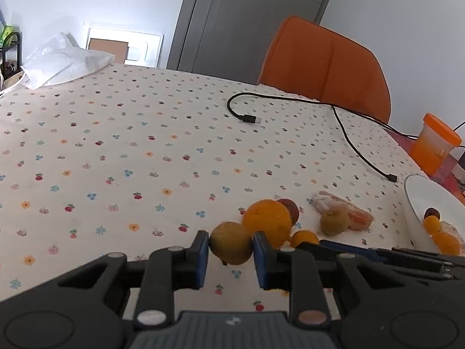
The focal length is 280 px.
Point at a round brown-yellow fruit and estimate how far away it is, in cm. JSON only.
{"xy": [231, 243], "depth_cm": 13.7}
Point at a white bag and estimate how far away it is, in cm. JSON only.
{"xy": [59, 62], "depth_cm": 29.5}
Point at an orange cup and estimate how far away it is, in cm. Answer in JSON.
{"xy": [435, 147], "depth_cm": 45.2}
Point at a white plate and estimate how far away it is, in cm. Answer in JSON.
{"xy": [457, 214], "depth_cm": 32.1}
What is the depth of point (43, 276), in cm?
13.2
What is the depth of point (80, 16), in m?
1.24
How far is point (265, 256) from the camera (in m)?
0.11
